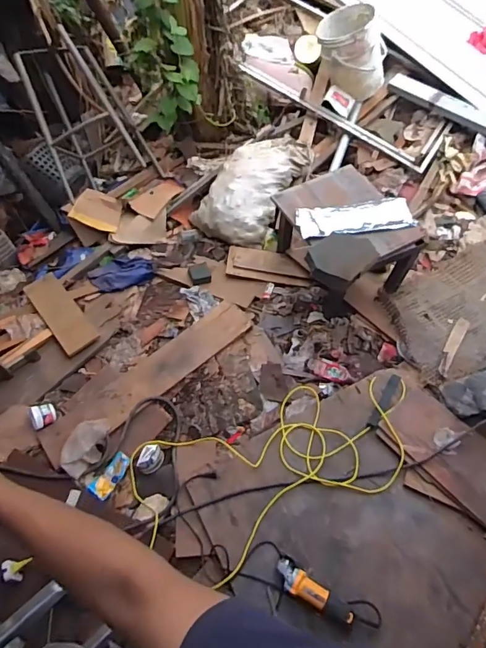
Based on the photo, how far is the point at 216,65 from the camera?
6.844 feet

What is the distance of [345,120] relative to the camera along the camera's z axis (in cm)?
245.9

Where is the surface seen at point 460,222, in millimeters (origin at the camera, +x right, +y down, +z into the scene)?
(1144, -534, 2300)

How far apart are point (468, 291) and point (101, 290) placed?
1.737 metres

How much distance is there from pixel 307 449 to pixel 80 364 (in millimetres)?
1025

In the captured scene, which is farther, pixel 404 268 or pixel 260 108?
pixel 260 108

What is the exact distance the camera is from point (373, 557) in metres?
1.429

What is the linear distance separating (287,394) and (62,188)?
1.522 meters

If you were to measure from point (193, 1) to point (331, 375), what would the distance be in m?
1.691

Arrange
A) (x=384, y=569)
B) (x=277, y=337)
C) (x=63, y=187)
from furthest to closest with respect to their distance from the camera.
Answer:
(x=63, y=187) → (x=277, y=337) → (x=384, y=569)

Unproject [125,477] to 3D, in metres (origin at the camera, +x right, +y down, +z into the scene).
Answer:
(-0.432, 0.562, 1.608)

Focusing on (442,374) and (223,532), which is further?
(442,374)

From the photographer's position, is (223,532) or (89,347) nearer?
(223,532)

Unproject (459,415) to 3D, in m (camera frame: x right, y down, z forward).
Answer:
(0.819, 0.346, 1.659)

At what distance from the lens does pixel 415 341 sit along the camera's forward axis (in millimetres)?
1838

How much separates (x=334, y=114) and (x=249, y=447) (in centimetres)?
191.1

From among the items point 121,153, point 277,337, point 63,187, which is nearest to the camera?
point 277,337

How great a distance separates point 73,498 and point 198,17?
2052mm

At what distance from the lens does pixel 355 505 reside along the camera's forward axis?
149.8 cm

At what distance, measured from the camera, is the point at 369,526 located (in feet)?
4.814

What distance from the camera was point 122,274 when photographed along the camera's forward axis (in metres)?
2.147

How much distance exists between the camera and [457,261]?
7.140 ft

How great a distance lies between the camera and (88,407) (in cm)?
174.5
